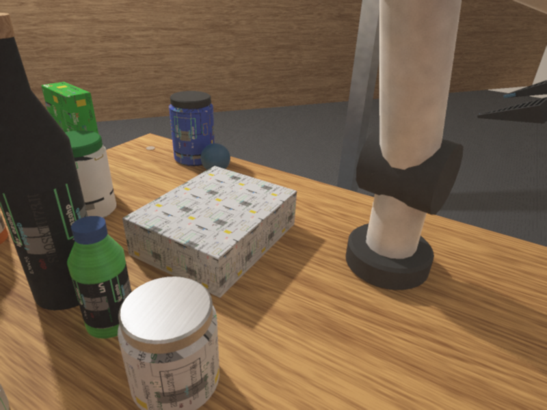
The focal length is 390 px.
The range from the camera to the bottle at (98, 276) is 37.4 centimetres.
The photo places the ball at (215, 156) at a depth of 73.1 centimetres.
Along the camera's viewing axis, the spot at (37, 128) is 36.1 centimetres out.
